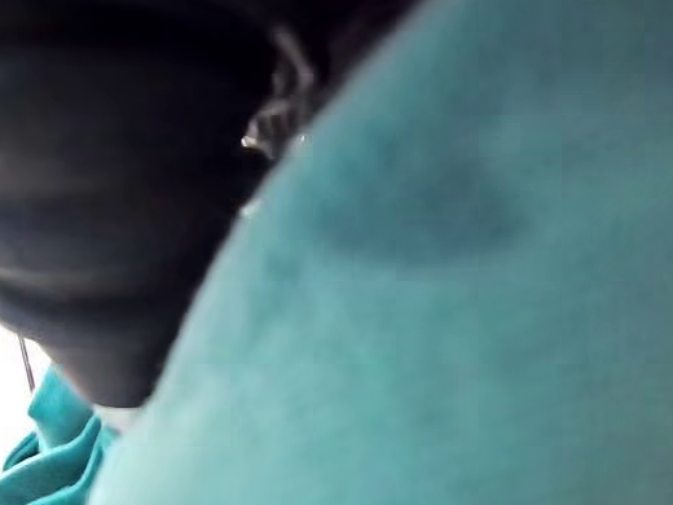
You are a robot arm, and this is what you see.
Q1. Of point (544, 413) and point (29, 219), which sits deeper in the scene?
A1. point (29, 219)

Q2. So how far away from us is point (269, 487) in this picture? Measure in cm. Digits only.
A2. 4.1

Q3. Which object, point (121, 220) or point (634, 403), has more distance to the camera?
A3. point (121, 220)

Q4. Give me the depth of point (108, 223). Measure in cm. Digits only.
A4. 7.4

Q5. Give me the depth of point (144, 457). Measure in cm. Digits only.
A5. 6.8

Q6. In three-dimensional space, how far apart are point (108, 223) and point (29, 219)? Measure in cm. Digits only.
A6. 1.4

